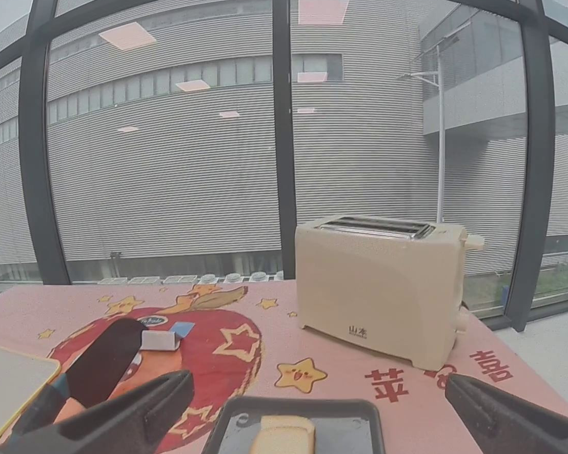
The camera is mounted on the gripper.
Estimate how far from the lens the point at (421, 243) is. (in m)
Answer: 0.267 m.
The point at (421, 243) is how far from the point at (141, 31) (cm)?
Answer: 168.7 cm.
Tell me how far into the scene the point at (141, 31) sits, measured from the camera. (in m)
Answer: 1.189 m.
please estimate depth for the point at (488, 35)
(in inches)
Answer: 41.5 in.
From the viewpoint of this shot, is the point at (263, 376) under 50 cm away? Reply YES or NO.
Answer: YES.
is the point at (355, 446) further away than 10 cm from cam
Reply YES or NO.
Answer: YES.
